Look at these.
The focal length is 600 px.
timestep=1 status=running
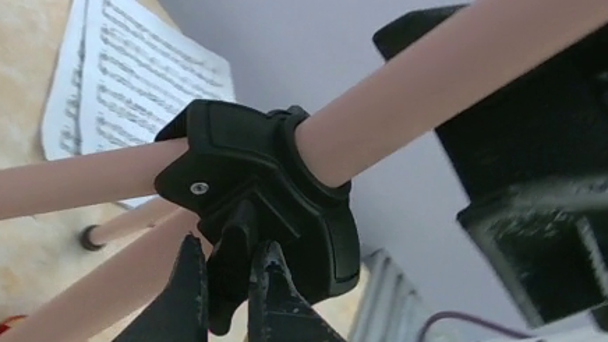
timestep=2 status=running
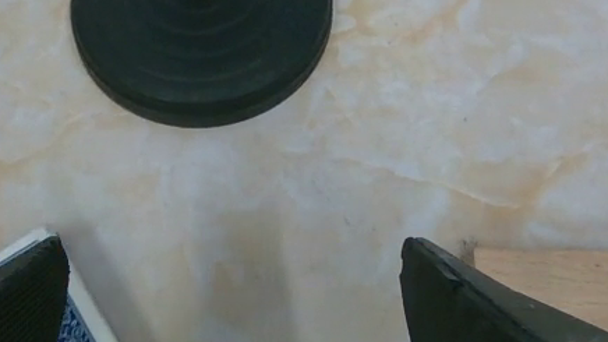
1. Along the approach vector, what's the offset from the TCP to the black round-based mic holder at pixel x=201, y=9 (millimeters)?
about 124mm
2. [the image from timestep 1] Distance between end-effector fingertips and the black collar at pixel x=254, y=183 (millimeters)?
about 19mm
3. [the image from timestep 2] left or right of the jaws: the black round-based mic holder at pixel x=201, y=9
left
